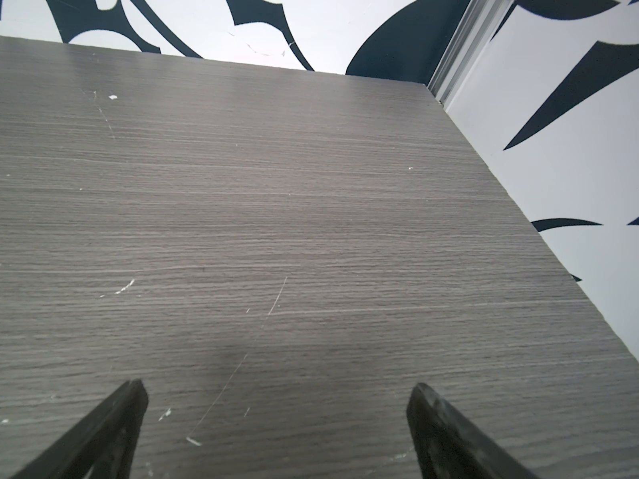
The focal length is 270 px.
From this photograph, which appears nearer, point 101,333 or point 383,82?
point 101,333

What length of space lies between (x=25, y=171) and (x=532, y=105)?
49.9 cm

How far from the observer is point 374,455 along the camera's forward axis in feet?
0.426

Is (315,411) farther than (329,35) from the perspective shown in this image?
No

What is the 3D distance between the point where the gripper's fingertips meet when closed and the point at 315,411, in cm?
5.0

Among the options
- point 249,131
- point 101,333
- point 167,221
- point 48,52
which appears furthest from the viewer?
point 48,52

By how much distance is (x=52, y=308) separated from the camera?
130mm

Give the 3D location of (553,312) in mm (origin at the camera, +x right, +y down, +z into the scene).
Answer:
(168, 49, 218)

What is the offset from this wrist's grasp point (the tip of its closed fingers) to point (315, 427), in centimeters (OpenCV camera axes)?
(0.8, 3.4, 3.6)

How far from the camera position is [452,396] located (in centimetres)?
15.7

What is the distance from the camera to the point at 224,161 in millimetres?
231

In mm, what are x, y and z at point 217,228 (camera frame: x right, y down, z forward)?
(-74, -7, 186)

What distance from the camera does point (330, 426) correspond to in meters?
0.132

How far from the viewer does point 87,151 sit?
0.202 meters

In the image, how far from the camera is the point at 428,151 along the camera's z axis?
0.322m

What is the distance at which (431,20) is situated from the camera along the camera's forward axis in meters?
0.395

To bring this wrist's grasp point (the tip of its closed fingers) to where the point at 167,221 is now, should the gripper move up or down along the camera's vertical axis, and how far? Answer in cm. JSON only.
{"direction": "up", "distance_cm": 6.3}

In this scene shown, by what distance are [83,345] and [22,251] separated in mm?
77

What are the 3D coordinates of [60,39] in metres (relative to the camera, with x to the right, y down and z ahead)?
(-0.342, -0.247, 0.314)

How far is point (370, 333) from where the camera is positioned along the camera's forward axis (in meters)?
0.167

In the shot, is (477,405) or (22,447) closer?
(22,447)

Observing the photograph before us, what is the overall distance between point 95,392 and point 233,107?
0.271 metres

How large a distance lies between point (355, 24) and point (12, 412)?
47.8 cm

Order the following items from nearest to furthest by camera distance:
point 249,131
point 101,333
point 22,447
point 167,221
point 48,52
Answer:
point 22,447 → point 101,333 → point 167,221 → point 249,131 → point 48,52

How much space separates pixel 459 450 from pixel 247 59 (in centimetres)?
44.4

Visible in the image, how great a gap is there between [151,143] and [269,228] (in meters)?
0.138

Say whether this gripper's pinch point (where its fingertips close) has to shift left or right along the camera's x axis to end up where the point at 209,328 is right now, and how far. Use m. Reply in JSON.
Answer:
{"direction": "left", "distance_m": 0.052}
